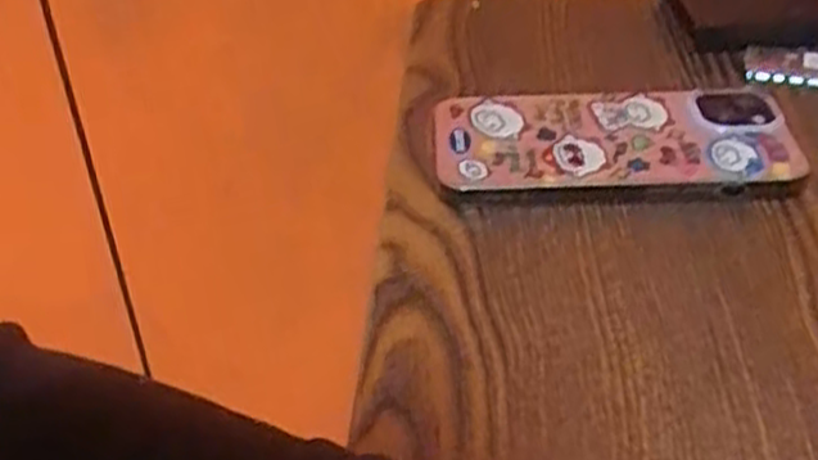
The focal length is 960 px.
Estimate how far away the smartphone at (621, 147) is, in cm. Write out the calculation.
Edge pixels: (433, 152), (796, 140)
True size parallel to the image plane ≈ 13.7 cm
Size in the image = √((796 − 433)² + (152 − 140)²) = 363 px
Depth = focal length × true size ÷ size in the image = 960 × 13.7 ÷ 363 = 36.2 cm
